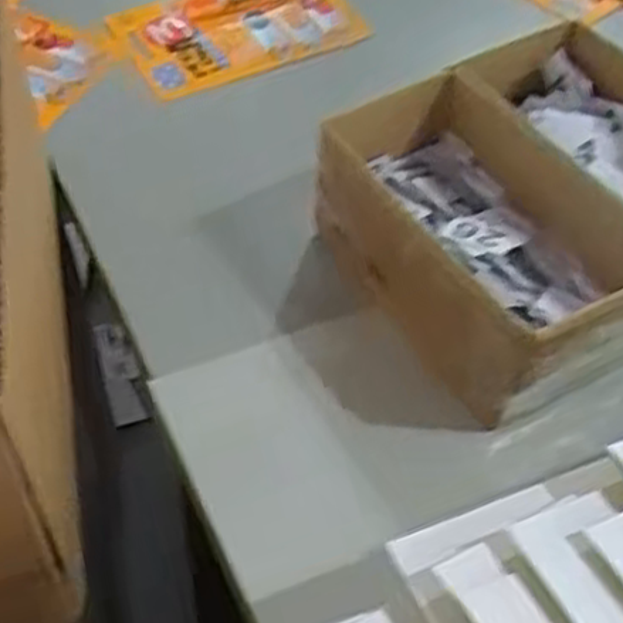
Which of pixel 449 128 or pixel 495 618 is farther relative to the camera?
pixel 449 128

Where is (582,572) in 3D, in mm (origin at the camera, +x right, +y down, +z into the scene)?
(90, 88, 343)

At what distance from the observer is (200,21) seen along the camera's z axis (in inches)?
25.81

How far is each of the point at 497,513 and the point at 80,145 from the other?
0.369 metres

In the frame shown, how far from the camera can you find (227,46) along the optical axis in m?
0.653

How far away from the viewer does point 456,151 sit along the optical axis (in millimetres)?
544

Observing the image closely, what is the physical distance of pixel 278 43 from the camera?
0.654 meters

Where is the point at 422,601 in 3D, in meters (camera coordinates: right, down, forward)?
(0.038, 0.100, 0.349)

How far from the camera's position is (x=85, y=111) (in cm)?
61.3

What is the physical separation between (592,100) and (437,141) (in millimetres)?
86

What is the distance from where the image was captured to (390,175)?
547 mm

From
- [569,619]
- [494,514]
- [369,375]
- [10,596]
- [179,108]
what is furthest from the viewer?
[179,108]

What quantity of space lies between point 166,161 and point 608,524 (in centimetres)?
40.1

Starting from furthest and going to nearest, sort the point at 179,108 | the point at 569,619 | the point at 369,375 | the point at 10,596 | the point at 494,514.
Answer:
the point at 179,108
the point at 369,375
the point at 10,596
the point at 494,514
the point at 569,619

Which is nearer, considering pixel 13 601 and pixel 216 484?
pixel 13 601

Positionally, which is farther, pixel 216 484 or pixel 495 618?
pixel 216 484

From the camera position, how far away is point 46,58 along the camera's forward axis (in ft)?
2.072

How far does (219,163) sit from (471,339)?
0.273 m

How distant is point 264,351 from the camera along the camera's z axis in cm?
50.3

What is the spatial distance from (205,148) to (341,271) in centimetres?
17.8

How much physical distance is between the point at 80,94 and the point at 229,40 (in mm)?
105

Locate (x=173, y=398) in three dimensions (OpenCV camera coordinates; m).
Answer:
(-0.068, 0.043, 0.490)

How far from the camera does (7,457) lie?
1.229ft
